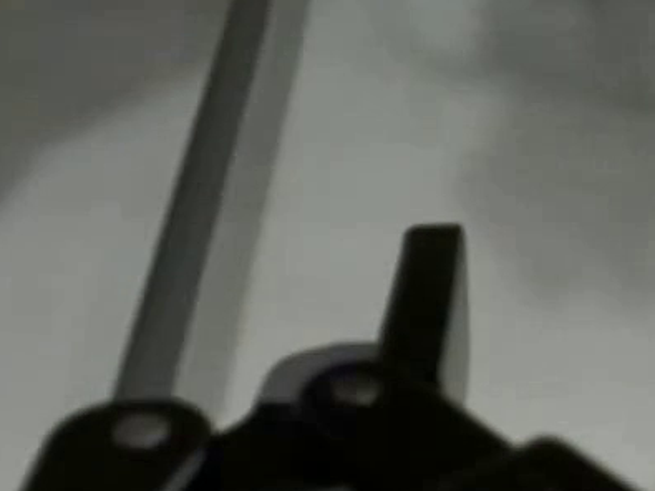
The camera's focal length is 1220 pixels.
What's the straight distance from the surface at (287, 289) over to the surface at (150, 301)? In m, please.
approx. 0.224 m
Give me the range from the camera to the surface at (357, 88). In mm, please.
approx. 1040 mm
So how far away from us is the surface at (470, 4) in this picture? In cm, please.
approx. 111.8 cm
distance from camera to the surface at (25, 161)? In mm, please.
approx. 1002 mm
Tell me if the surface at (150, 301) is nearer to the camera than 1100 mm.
yes
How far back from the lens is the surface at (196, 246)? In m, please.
approx. 0.696 m
